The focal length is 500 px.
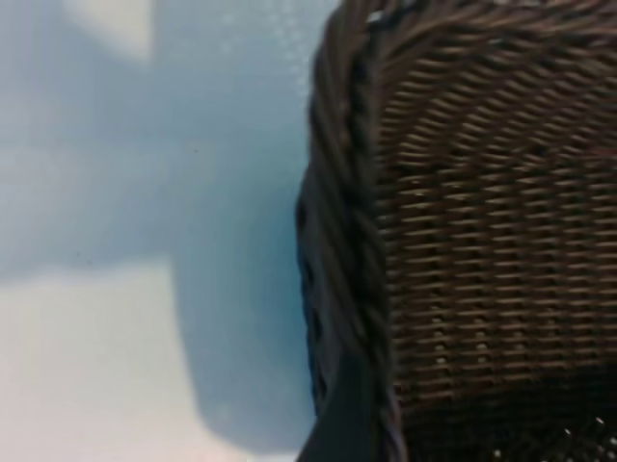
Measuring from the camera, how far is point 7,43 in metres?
0.168

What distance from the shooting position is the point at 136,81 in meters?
0.183

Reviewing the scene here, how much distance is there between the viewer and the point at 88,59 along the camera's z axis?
177 millimetres

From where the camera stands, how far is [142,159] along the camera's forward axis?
18.3 centimetres

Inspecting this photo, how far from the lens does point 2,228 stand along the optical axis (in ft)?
0.540

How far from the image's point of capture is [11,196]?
16.7 cm
